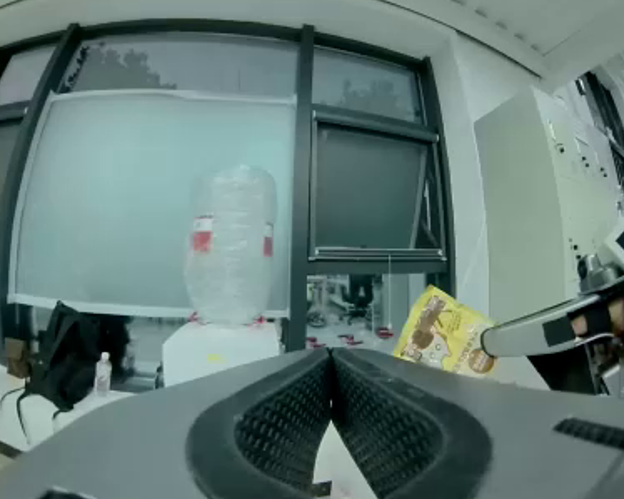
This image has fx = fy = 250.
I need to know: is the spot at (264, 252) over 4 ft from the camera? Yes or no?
No.
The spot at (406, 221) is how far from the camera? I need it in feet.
5.2
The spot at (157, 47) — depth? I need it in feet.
4.2
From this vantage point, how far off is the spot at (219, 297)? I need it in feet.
2.1
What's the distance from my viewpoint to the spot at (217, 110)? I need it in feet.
4.3
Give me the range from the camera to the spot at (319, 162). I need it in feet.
4.7
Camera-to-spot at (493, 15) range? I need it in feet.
4.2
